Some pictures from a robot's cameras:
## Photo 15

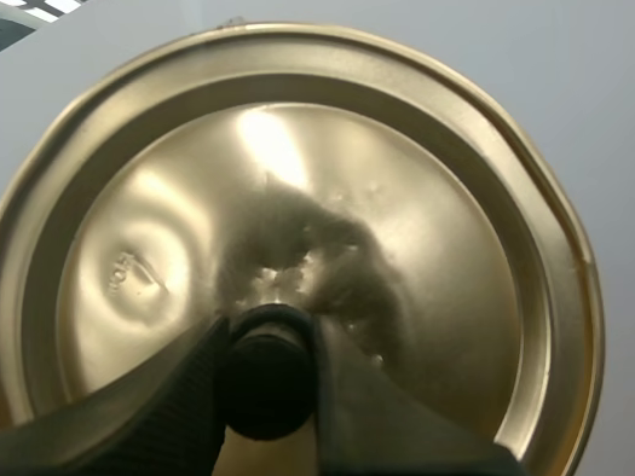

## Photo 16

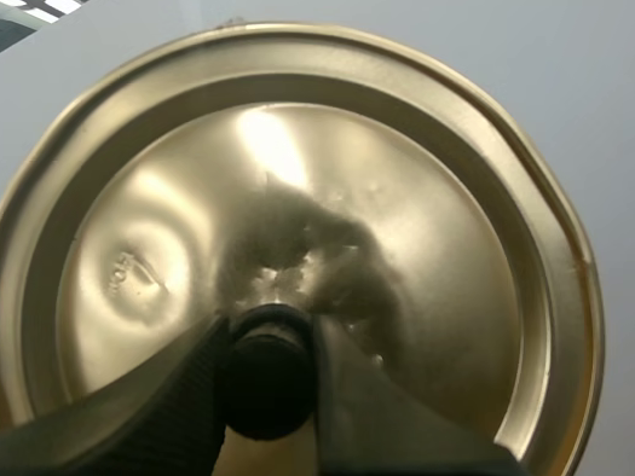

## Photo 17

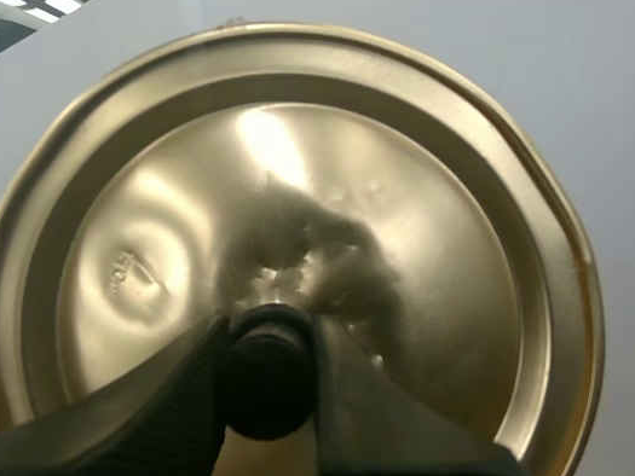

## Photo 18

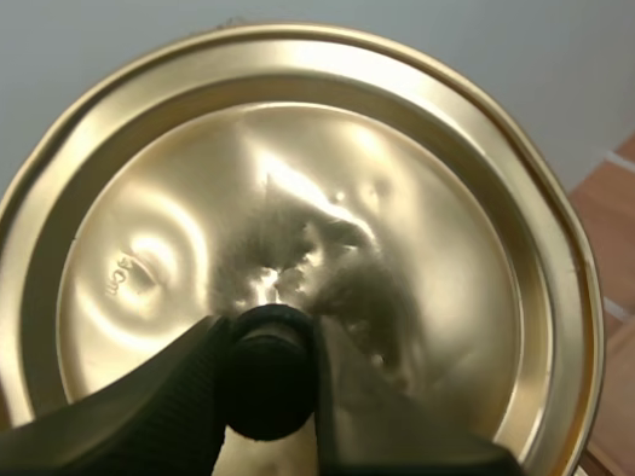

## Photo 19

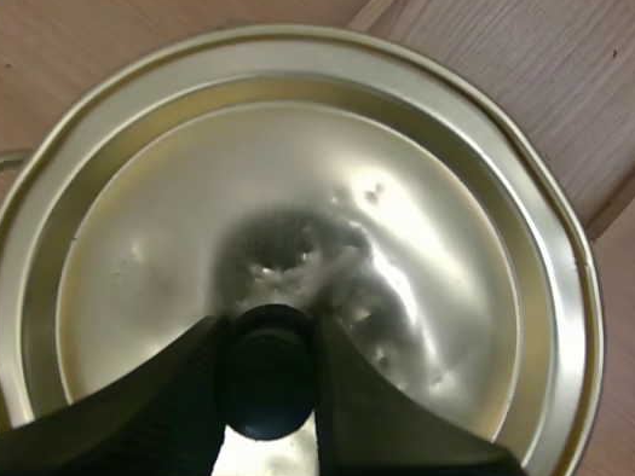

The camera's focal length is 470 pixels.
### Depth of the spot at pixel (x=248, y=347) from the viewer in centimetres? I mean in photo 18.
Roughly 11.3 cm from the viewpoint.

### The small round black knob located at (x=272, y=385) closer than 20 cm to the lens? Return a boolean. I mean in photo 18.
true

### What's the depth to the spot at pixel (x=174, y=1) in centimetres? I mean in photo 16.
41.0 cm or so.

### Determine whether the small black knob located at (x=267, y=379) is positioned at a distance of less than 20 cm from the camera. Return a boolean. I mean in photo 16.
true

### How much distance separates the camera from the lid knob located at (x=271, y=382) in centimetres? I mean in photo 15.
Its depth is about 11.0 cm.

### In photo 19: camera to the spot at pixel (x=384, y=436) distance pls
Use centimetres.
Somewhere near 6.6 cm.

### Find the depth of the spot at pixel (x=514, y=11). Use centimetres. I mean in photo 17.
The depth is 38.1 cm.

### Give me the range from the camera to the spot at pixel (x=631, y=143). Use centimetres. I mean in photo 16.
Depth: 37.6 cm.

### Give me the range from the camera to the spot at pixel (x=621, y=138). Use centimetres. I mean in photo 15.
37.6 cm or so.

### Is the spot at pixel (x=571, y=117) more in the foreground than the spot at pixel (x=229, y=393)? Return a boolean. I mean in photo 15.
false

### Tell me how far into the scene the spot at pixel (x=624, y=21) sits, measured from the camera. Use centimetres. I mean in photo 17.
Estimated at 37.3 cm.

